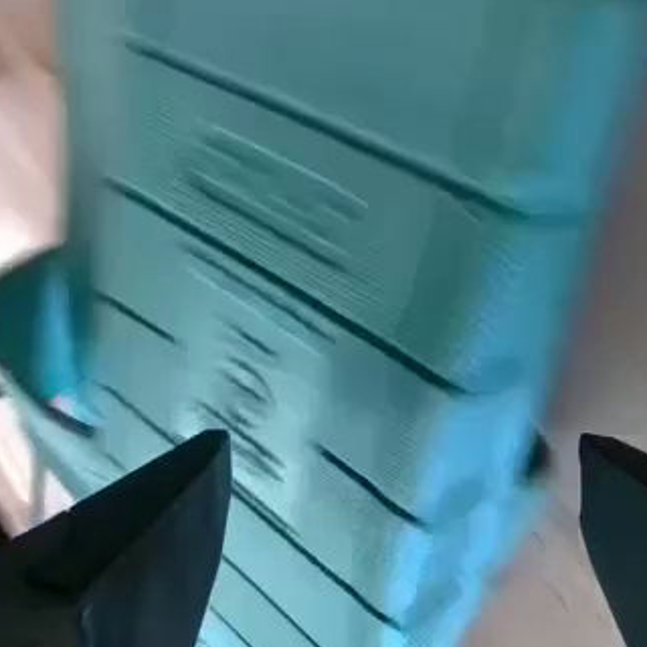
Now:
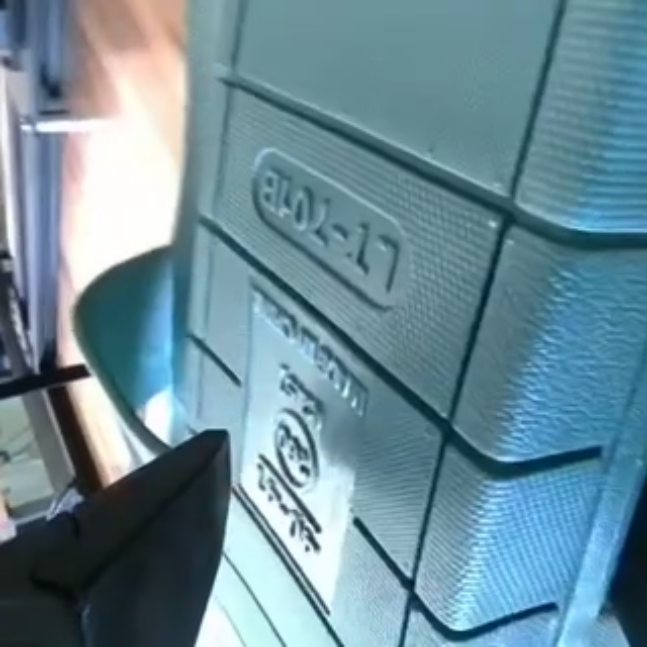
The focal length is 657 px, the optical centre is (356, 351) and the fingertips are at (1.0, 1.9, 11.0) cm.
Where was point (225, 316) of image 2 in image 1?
[151, 279]
